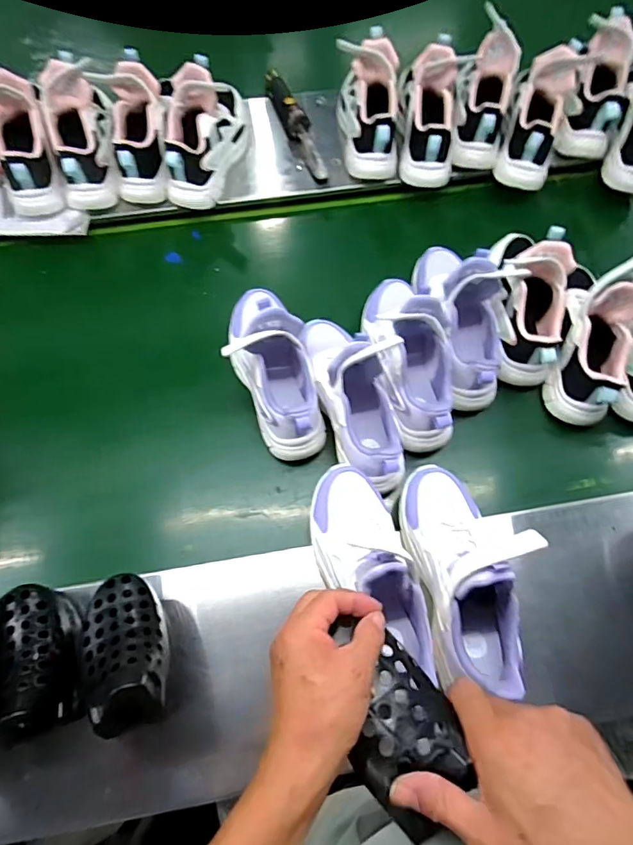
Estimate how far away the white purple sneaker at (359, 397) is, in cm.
61.2
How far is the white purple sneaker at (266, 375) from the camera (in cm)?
63.1
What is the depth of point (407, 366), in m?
0.588
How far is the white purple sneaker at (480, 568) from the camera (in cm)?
49.5
